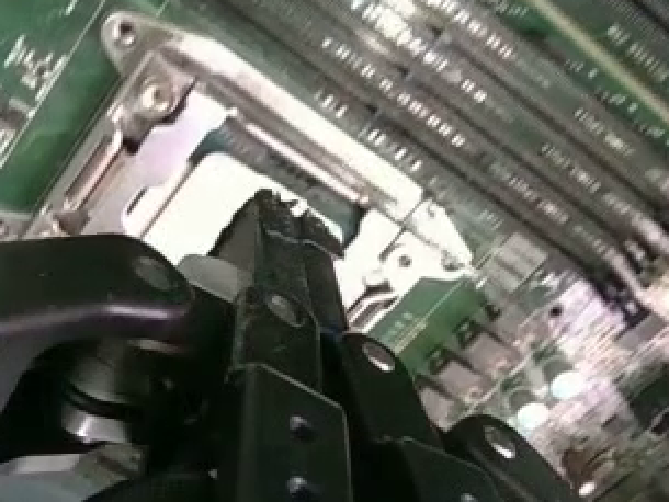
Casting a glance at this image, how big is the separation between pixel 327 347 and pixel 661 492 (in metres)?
0.17

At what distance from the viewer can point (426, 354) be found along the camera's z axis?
9.04 inches

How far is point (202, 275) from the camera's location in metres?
0.13

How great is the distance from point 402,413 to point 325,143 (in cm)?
9.5

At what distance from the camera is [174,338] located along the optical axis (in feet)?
0.36

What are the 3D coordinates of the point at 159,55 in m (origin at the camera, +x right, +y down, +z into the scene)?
(-0.037, -0.041, 0.181)

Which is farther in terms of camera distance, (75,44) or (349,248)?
(349,248)

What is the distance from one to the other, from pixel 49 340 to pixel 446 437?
5.7cm

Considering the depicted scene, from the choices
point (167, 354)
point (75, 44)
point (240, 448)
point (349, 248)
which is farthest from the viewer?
point (349, 248)

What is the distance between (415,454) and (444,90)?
0.368 feet

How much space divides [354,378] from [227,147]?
3.46 inches

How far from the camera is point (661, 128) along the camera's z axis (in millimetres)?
207

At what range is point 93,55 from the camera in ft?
0.60

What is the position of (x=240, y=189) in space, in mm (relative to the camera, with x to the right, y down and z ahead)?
(-21, -14, 193)

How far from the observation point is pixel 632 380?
0.24 metres

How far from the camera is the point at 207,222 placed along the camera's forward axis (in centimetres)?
19.6

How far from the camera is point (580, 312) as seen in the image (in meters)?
0.23

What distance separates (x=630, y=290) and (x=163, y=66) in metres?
0.12

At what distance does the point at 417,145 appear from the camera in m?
0.20

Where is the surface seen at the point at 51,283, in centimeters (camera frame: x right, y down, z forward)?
(-3.2, 0.4, 9.6)

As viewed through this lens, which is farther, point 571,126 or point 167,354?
point 571,126

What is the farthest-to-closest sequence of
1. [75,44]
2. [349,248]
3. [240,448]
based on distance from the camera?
[349,248] → [75,44] → [240,448]
